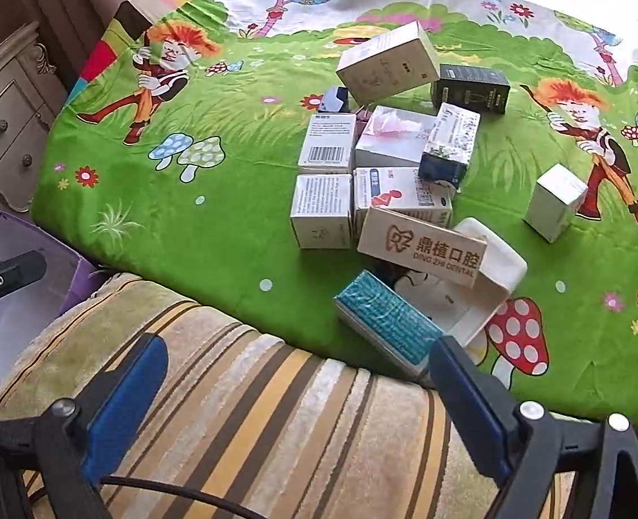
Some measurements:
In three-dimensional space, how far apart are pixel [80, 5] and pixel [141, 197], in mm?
My estimate is 573mm.
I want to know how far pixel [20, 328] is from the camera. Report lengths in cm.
The camera is 38.1cm from pixel [20, 328].
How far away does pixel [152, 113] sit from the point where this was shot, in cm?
40.6cm or so.
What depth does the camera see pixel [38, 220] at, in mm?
Maybe 345mm.
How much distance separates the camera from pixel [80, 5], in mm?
I'd say 444mm.
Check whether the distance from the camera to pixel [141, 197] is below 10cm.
Nope
